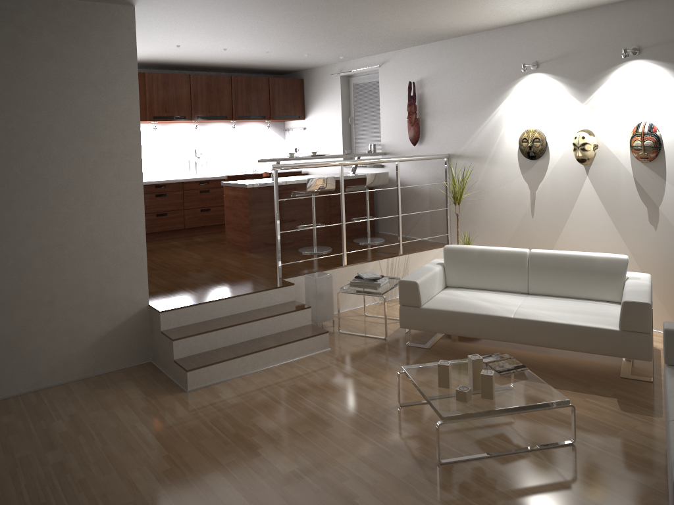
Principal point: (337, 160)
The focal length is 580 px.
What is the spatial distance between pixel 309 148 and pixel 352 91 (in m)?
1.27

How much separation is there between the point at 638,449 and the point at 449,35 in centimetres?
437

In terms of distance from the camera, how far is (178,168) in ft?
27.7

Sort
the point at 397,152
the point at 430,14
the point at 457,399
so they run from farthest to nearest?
the point at 397,152, the point at 430,14, the point at 457,399

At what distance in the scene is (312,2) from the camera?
456cm

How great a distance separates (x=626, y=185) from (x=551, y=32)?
159 centimetres

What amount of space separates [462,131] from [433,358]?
280 cm

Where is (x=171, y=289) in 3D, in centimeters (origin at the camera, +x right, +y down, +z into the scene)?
(-144, 113, 502)

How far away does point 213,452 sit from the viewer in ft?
10.5

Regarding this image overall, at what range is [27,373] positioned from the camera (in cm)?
407

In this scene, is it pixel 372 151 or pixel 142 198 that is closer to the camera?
pixel 142 198

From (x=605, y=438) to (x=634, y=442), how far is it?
143 mm

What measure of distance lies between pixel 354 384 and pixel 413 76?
13.3 ft

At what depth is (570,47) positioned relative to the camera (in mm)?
5337

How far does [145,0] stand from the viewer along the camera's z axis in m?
4.31

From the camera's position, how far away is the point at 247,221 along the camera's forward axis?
656 cm

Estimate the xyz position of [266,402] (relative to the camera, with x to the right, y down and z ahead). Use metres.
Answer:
(-0.46, 1.59, 3.77)

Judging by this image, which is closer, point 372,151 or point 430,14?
point 430,14

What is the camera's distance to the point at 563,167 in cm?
546

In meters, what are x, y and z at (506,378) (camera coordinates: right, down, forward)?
(1.01, 1.30, 3.43)

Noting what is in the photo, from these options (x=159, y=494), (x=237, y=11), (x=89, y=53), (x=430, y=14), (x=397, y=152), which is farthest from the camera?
(x=397, y=152)

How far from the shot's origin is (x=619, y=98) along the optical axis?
16.4 ft

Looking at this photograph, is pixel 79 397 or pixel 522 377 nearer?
pixel 522 377
